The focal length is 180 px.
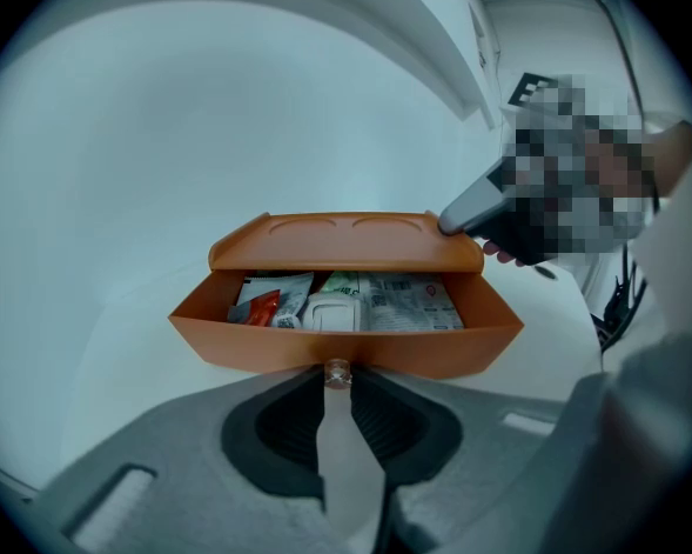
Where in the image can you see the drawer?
(246, 341)

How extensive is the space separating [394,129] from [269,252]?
23.68 inches

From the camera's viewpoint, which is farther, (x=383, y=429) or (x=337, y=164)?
(x=337, y=164)

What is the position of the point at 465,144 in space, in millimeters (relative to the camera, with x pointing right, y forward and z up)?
(447, 503, 495)

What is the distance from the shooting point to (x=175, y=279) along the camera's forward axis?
0.24 meters

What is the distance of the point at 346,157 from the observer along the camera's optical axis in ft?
1.41

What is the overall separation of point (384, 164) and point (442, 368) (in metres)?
0.61

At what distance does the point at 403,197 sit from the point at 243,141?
558mm

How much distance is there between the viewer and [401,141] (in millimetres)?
494

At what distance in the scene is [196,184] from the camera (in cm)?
23.9

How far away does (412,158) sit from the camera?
52.8cm

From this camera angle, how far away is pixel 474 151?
1.697 ft

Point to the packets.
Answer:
(409, 304)

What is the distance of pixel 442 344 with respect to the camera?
10.9 centimetres

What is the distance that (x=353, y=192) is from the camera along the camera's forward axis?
1.636 feet

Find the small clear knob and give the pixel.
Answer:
(336,373)

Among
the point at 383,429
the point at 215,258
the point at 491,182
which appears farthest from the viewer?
the point at 215,258

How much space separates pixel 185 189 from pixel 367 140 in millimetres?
474

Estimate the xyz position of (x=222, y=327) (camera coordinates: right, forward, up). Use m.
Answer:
(-0.086, 0.105, -0.035)

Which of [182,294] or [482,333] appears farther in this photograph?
[182,294]
